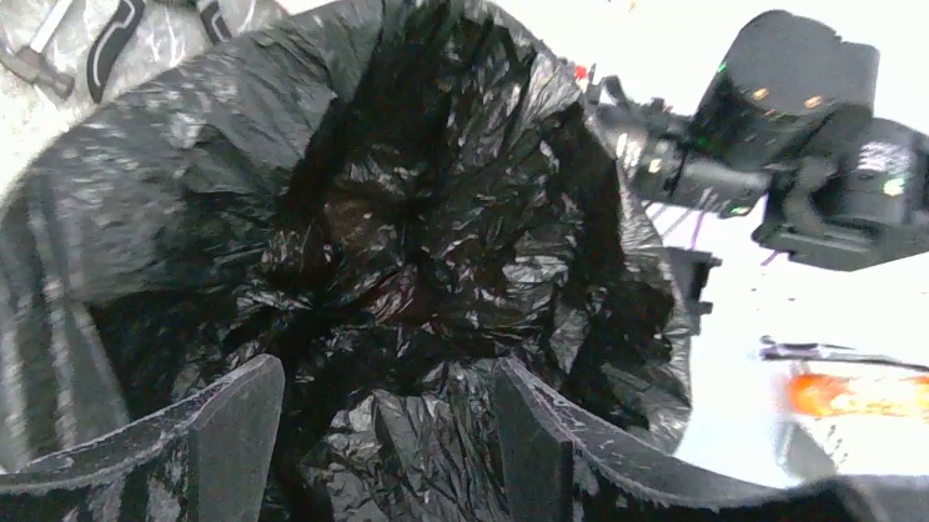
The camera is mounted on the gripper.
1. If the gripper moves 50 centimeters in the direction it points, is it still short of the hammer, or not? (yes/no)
no
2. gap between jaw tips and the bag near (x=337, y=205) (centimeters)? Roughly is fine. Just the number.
22
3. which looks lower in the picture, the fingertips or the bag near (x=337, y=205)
the fingertips
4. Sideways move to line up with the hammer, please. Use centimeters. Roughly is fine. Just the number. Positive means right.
-28
